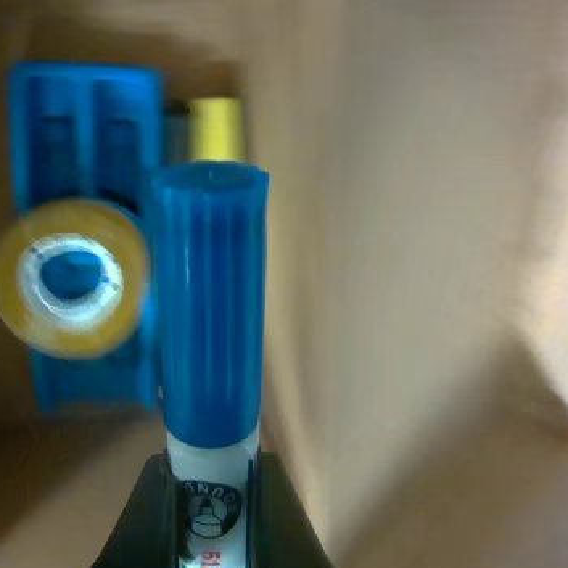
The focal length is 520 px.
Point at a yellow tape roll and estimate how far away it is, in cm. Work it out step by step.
Location: (69, 327)
Endpoints: (56, 356), (78, 200)
Apparent size = sqrt((78 - 56)^2 + (356 - 200)^2) = 158 px
Real size ≈ 5.8 cm
Depth = focal length * real size / apparent size = 520 * 5.8 / 158 = 19.1 cm
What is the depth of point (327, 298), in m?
0.253
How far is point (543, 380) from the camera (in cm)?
29.2
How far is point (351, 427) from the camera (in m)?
0.284
